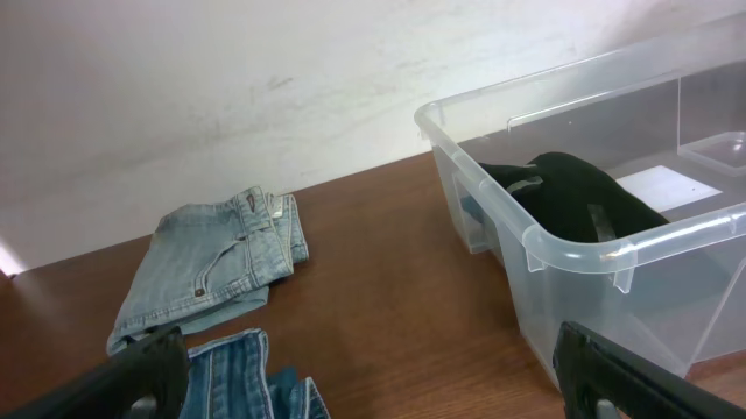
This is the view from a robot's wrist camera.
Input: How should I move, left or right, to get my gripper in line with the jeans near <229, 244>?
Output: Left
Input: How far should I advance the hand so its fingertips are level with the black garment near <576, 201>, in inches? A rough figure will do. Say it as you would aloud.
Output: Eight inches
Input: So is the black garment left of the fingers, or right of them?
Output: Right
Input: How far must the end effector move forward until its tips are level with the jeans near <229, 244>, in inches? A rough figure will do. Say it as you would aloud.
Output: Thirteen inches
